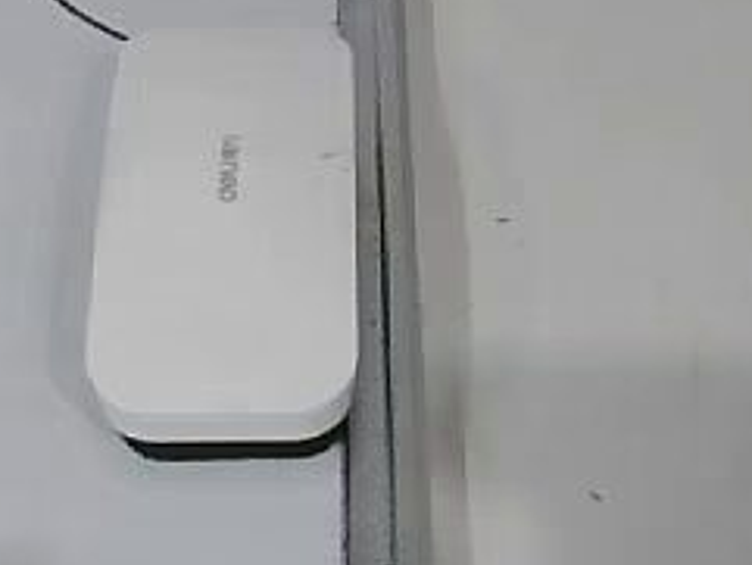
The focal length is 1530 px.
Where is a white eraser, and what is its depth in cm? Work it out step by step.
Pixel: (223, 307)
Edge pixels: (98, 237), (354, 237)
Size in pixels = 354 − 98 = 256 px
True size ≈ 6.0 cm
Distance = focal length × true size ÷ size in pixels = 1530 × 6.0 ÷ 256 = 35.9 cm
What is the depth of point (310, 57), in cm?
39.9
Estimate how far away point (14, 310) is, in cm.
38.2
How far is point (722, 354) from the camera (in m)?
0.397
